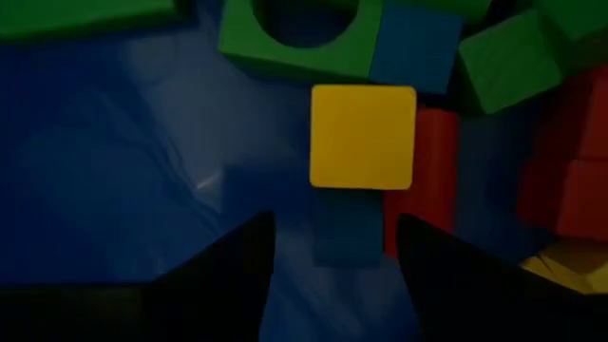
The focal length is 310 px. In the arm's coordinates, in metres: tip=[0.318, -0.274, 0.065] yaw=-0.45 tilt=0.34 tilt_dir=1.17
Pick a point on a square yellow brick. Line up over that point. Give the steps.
Square yellow brick: pixel (362, 136)
Where the gripper would land: (333, 215)
Gap right in the image: about 0.006 m
Gap up in the image: about 0.029 m
Image right, in the arm's axes = (cos(yaw), sin(yaw)) = (cos(-0.45), sin(-0.45)) = (0.900, -0.435)
Image up, in the arm's axes = (-sin(yaw), cos(yaw)) = (0.435, 0.900)
Move = gap right * image right + gap up * image up = 0.006 * (0.900, -0.435) + 0.029 * (0.435, 0.900) = (0.018, 0.023) m
Goal = tip + move = (0.318, -0.274) + (0.018, 0.023) = (0.336, -0.251) m
Distance to move = sqrt(0.018^2 + 0.023^2) = 0.029 m
Already lined up (within 0.02 m)? 0.029 >= 0.02, so no
